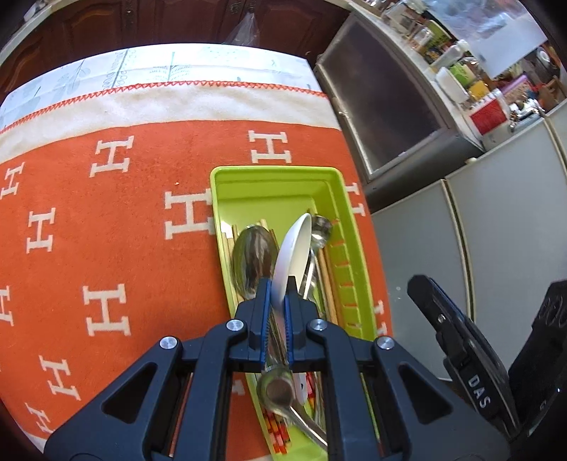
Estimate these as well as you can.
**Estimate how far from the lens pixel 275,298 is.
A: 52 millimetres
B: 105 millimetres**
B: 105 millimetres

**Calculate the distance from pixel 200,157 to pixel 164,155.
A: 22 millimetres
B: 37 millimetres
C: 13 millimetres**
B: 37 millimetres

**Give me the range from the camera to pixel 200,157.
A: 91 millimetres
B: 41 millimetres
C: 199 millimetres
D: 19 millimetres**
C: 199 millimetres

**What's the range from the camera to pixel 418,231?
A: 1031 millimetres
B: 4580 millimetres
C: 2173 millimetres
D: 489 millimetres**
D: 489 millimetres

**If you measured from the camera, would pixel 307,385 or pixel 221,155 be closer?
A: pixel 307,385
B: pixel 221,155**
A: pixel 307,385

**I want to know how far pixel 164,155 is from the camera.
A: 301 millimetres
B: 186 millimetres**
B: 186 millimetres

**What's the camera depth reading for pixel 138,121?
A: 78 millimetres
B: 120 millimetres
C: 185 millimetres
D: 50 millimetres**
C: 185 millimetres

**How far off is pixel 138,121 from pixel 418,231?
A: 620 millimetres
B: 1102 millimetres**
A: 620 millimetres

